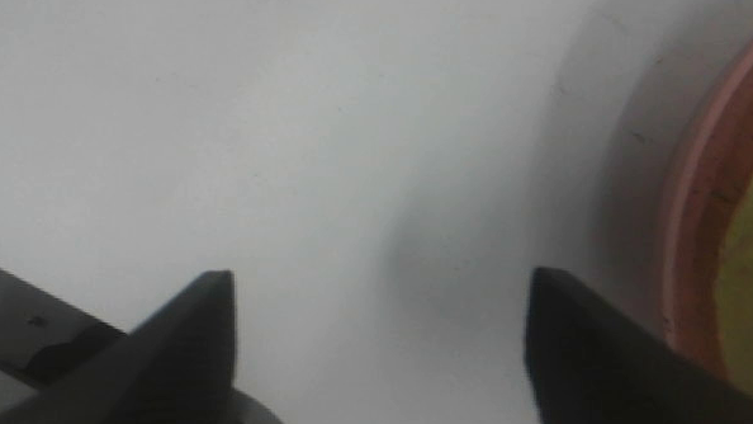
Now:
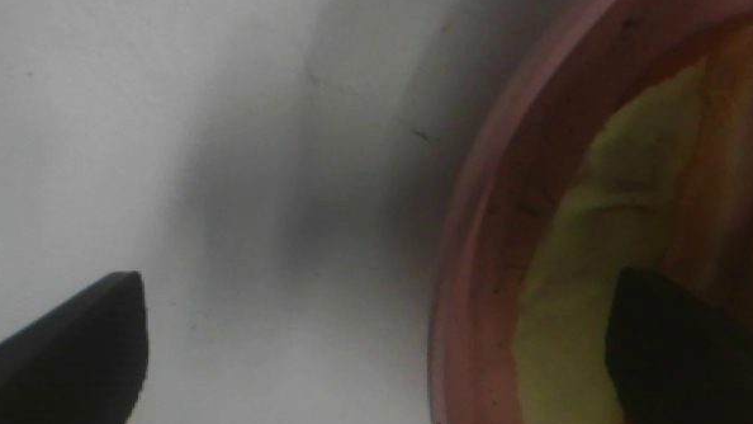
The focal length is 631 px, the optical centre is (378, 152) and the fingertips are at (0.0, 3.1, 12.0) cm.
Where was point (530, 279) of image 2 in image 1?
[729, 237]
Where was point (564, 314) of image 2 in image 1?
out of view
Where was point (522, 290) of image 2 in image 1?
[722, 246]
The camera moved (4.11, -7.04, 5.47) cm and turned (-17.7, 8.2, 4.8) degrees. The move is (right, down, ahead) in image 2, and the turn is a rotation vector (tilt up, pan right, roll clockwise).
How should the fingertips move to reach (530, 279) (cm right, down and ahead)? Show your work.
Match in image 1: (729, 237)
Lens distortion: small
Without the rotation = (729, 237) rotated by (17.7, -8.2, -4.8) degrees = (619, 16)
Shift in y = 16 − 279 = -263 px
Pixels from centre = 16 − 152 = -136 px
Depth = (focal length × move down − pixels from centre × move ahead) / shift = (631 × (-7.04) − (-136) × 5.47) / (-263) = (-4442.24 − (-743.92)) / (-263) = -3698.32 / (-263) = 14.1 cm
Right of the camera = (x − centre x) × depth / focal length = (530 − 378) × 14.1 / 631 = 3.4 cm
Down from the camera = (y − centre y) × depth / focal length = (279 − 152) × 14.1 / 631 = 2.8 cm
From the fingertips = (right, down, depth) − fingertips = (3.4, 2.8, 14.1) − (0.0, 3.1, 12.0) = (3.4, -0.3, 2.1) cm
Between the fingers? no
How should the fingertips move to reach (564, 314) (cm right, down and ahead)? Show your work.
Match in image 1: out of view, so can't triangulate
Estimated depth ≈ 14.0 cm
Right of the camera = (x − centre x) × depth / focal length = (564 − 378) × 14.0 / 631 = 4.1 cm
Down from the camera = (y − centre y) × depth / focal length = (314 − 152) × 14.0 / 631 = 3.6 cm
From the fingertips = (right, down, depth) − fingertips = (4.1, 3.6, 14.0) − (0.0, 3.1, 12.0) = (4.1, 0.5, 2.0) cm
Between the fingers? no
